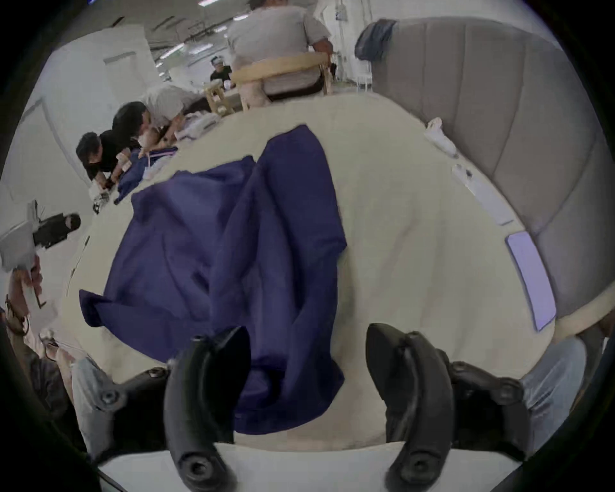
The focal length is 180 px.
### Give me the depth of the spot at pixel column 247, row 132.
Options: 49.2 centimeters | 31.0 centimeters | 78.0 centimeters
49.2 centimeters

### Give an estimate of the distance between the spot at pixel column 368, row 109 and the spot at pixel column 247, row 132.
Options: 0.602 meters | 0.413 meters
0.413 meters

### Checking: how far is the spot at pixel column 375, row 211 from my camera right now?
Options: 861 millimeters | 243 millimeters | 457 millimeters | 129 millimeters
243 millimeters

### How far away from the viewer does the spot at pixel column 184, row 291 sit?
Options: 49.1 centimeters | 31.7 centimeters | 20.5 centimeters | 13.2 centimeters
20.5 centimeters

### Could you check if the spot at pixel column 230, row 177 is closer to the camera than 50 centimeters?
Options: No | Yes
Yes

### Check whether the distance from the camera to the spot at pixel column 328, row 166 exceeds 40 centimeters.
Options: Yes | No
No

